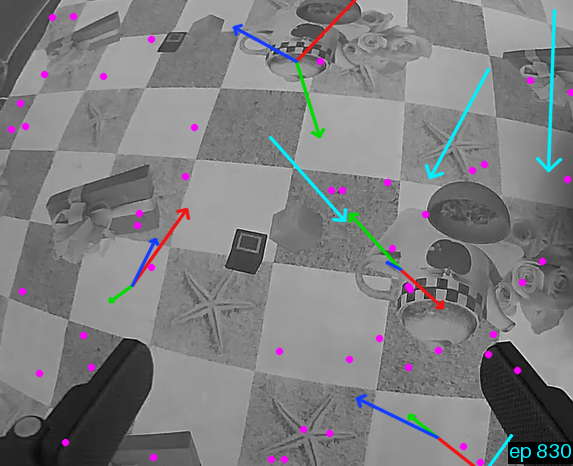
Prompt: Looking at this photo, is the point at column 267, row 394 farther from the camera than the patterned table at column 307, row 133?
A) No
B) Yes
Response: A

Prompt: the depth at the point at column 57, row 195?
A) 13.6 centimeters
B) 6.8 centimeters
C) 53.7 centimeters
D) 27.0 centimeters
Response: D

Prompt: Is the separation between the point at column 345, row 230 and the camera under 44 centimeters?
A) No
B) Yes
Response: B

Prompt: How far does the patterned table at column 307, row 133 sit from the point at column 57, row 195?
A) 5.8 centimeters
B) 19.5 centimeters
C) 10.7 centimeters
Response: B

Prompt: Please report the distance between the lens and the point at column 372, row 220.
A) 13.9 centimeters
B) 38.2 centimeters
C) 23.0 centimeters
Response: C

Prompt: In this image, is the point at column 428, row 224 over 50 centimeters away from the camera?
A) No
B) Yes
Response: A

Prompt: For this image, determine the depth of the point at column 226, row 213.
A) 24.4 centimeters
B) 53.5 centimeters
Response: A

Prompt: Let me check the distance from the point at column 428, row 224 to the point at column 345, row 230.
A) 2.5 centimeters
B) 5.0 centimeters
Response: B

